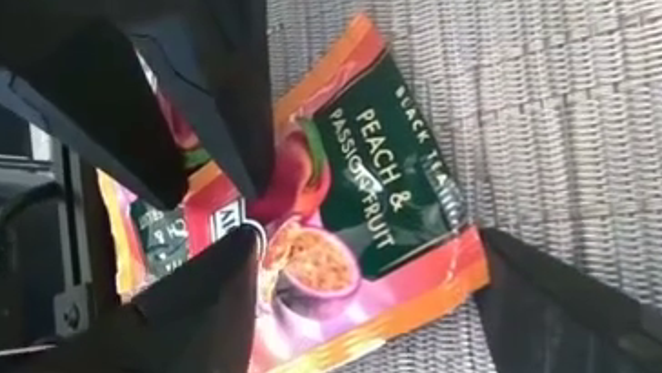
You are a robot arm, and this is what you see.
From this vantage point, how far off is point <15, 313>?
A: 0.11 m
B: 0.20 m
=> B
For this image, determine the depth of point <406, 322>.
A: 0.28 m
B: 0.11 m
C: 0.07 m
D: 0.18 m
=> B
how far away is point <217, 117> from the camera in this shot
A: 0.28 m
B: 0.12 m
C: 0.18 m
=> B
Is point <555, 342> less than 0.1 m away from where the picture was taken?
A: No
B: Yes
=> B
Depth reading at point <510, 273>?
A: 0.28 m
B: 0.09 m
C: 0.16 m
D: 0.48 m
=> B
